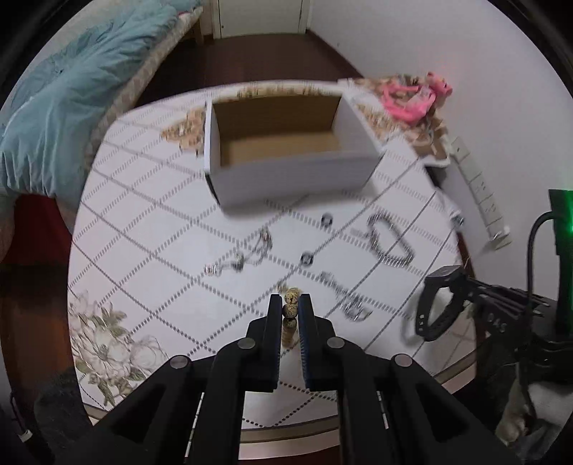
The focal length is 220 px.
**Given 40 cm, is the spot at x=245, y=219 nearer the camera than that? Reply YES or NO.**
YES

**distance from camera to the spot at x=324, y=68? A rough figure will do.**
That's 119 cm.

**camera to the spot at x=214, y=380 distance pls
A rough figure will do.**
Somewhere near 5 cm.

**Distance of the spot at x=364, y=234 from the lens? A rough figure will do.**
The depth is 25 cm.

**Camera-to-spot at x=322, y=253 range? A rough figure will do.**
Around 24 cm.

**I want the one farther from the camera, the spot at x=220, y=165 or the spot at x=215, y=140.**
It would be the spot at x=220, y=165.

